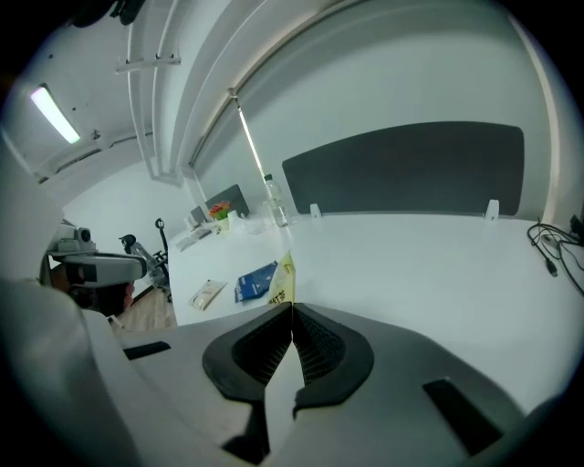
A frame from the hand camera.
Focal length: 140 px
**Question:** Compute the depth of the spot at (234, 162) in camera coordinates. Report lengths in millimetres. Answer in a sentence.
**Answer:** The camera is 1198 mm from the spot at (234, 162).

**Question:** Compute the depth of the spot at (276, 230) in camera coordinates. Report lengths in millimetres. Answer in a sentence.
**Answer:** The camera is 577 mm from the spot at (276, 230).

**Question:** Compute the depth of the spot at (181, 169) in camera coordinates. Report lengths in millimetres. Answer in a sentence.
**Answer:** The camera is 1871 mm from the spot at (181, 169).

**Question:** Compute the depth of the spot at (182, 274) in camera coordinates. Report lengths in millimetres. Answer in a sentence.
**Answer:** The camera is 487 mm from the spot at (182, 274).

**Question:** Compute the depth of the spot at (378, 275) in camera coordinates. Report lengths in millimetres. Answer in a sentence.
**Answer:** The camera is 217 mm from the spot at (378, 275).

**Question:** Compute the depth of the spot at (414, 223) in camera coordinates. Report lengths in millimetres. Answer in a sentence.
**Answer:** The camera is 297 mm from the spot at (414, 223).

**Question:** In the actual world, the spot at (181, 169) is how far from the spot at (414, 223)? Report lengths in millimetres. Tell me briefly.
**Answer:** Roughly 2975 mm in a straight line.

